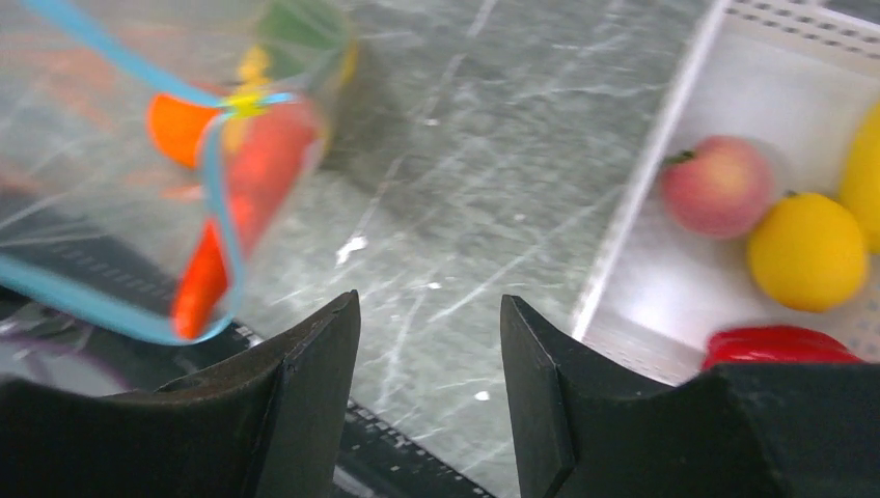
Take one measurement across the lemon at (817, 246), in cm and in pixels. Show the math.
Actual span: about 7.5 cm
Endpoints: (773, 298), (848, 211)
Span in pixels = sqrt((848 - 773)^2 + (298 - 211)^2) = 115 px
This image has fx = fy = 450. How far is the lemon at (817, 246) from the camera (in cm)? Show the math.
Depth = focal length * actual span / span in pixels = 450 * 7.5 / 115 = 29.3 cm
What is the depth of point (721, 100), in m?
0.353
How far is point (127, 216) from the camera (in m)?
0.442
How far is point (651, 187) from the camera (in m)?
0.365
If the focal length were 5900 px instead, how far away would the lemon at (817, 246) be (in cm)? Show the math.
Depth = focal length * actual span / span in pixels = 5900 * 7.5 / 115 = 384.8 cm
